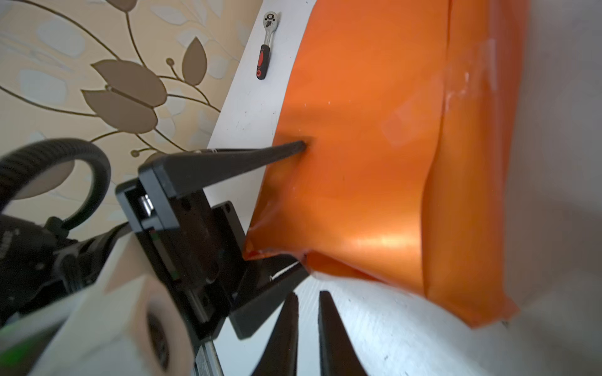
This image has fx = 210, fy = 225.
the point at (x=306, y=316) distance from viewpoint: 0.076m.
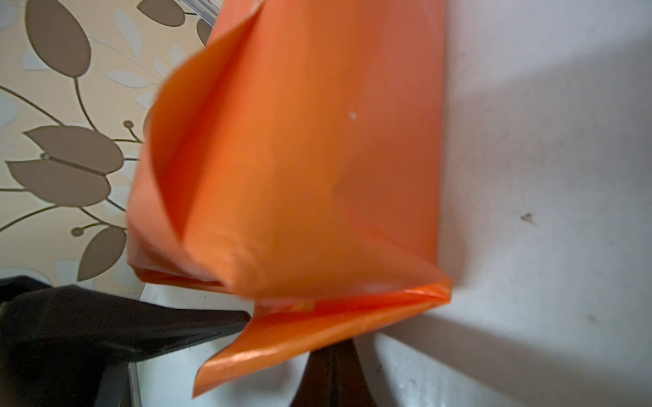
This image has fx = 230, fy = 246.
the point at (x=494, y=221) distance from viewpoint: 0.074m.
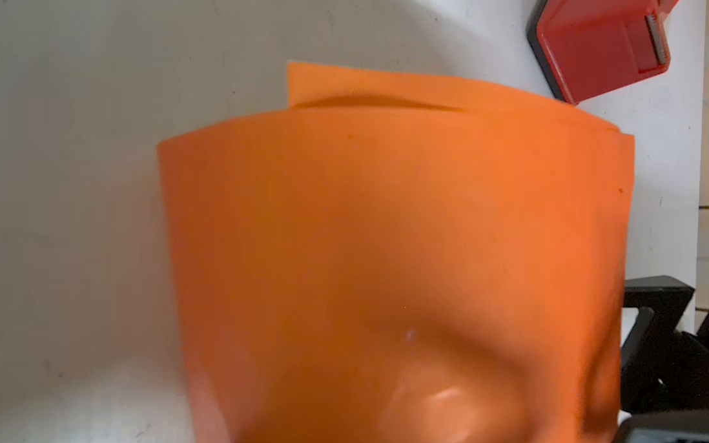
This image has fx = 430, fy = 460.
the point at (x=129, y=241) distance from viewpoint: 0.132m.
